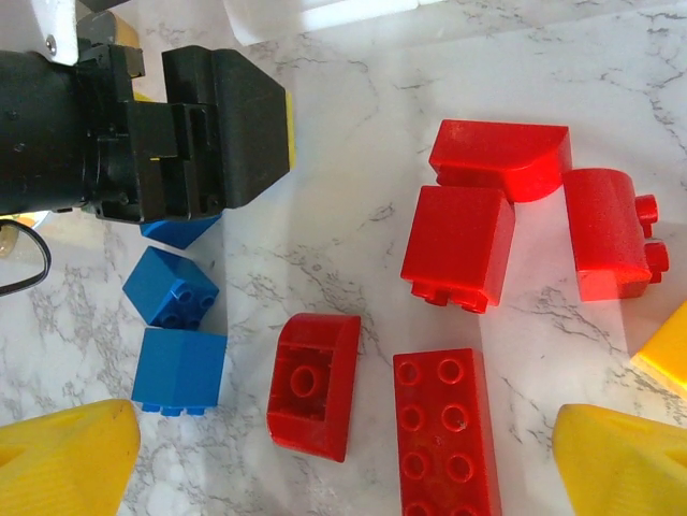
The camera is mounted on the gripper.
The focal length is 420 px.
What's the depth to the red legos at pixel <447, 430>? Roughly 5.8 in
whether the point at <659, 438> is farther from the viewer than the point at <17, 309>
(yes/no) No
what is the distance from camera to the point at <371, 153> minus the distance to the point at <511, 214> Roughly 2.2 in
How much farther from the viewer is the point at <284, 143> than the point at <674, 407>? Roughly 2.1 in
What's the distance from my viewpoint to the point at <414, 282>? Roughly 6.4 in
